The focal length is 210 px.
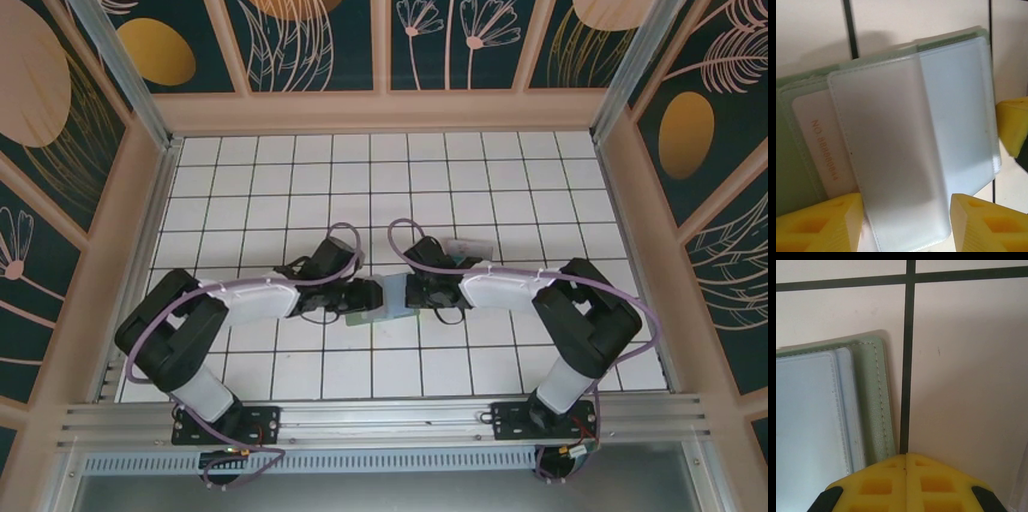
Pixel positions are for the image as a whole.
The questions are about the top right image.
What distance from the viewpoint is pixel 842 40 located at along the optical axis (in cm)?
8.8

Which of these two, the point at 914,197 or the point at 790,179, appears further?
the point at 914,197

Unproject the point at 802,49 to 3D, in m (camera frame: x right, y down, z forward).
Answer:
(-0.039, -0.030, 0.080)

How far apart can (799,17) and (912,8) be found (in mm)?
55

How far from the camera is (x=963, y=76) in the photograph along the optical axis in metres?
0.121

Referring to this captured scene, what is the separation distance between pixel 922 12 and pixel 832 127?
7.5 centimetres

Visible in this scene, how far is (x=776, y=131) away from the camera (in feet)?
0.251

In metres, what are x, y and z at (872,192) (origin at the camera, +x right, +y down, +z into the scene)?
(-0.014, 0.031, 0.097)

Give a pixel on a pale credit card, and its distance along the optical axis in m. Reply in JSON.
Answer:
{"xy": [821, 147], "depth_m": 0.084}

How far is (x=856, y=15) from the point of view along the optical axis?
90 millimetres

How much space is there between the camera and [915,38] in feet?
0.354

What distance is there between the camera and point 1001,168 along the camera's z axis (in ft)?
0.559

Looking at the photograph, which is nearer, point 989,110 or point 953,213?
point 953,213

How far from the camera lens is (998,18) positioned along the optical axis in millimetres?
143

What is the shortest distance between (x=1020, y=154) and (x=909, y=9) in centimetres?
10.5

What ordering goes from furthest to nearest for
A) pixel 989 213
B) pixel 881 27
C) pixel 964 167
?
pixel 964 167 → pixel 881 27 → pixel 989 213

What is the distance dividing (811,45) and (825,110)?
26 mm

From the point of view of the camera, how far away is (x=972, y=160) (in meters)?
0.136
